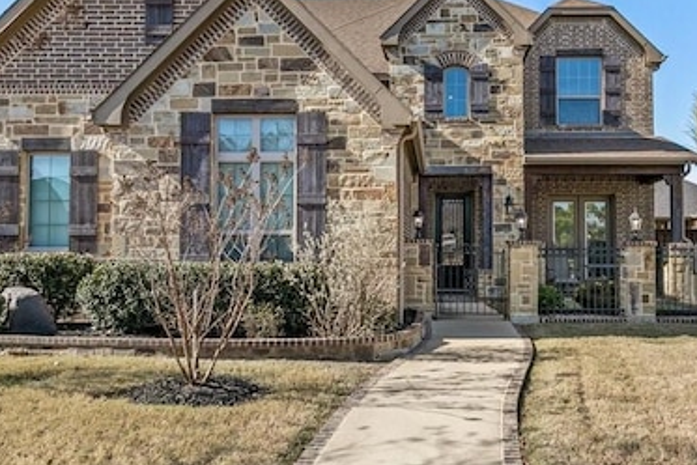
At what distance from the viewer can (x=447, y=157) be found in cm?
1715

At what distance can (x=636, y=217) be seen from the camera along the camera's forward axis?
55.7ft

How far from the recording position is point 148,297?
10.3 meters

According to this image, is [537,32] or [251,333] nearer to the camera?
[251,333]

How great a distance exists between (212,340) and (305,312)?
1.51m

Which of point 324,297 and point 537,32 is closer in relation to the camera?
point 324,297

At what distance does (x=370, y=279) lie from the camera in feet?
33.4

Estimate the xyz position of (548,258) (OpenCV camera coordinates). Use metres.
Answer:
(5.17, 0.67, 17.97)

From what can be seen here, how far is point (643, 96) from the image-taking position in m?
18.6

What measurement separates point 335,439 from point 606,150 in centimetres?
1363

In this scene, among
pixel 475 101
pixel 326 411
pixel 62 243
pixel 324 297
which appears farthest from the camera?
pixel 475 101

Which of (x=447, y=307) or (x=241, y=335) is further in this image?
(x=447, y=307)

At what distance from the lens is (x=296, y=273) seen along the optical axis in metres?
10.3

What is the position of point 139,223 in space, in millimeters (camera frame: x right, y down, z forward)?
(-3152, -159, 10900)

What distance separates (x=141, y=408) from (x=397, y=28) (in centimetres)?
1224

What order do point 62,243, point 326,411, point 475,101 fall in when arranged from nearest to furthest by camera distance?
point 326,411
point 62,243
point 475,101

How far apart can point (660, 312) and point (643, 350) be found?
15.0 feet

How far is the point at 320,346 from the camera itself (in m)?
9.62

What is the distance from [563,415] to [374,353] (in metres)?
3.41

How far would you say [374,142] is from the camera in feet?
36.8

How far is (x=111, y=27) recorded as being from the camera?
14.1 meters

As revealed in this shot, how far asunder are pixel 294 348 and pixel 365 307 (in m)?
1.22

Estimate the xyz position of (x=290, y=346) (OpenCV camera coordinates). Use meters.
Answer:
(-0.76, 1.51, 9.63)
